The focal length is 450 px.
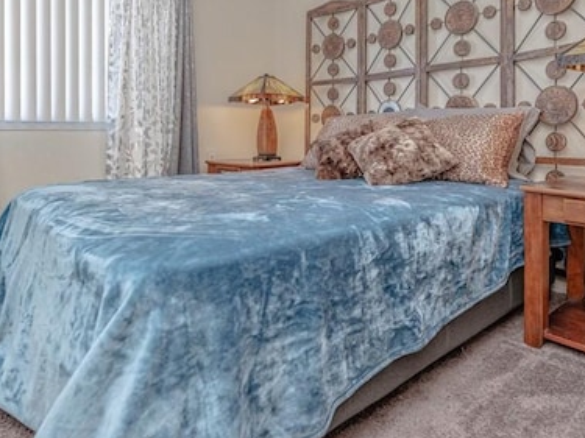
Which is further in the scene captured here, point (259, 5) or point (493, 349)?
point (259, 5)

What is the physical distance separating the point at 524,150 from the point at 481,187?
0.69 metres

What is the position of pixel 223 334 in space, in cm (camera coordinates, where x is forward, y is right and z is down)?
(91, -14, 22)

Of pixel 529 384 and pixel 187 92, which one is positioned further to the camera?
pixel 187 92

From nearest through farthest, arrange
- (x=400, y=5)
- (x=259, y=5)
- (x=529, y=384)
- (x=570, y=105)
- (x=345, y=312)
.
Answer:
1. (x=345, y=312)
2. (x=529, y=384)
3. (x=570, y=105)
4. (x=400, y=5)
5. (x=259, y=5)

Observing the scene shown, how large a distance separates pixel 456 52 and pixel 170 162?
2.19m

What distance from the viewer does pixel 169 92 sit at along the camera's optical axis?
11.1 feet

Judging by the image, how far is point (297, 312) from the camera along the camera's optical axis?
1077 mm

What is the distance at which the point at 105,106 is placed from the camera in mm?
3221

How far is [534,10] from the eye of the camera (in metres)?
2.33

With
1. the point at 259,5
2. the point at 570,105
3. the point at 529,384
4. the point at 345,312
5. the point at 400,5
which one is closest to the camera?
the point at 345,312

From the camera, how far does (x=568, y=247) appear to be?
2.17 metres

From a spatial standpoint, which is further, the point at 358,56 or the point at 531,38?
the point at 358,56

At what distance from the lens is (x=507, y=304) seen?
203cm

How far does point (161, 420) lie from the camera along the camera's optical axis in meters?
0.86

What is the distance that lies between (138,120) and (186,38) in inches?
29.9

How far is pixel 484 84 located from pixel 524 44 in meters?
0.30

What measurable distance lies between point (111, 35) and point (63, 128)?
2.48 feet

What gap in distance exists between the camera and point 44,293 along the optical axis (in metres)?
1.23

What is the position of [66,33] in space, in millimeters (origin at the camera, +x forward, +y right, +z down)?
(2984, -1557, -1285)

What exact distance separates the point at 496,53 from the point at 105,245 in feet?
7.91

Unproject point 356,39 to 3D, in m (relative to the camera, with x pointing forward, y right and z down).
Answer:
(3.24, 0.48, -1.35)

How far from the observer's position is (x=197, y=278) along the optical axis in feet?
2.92
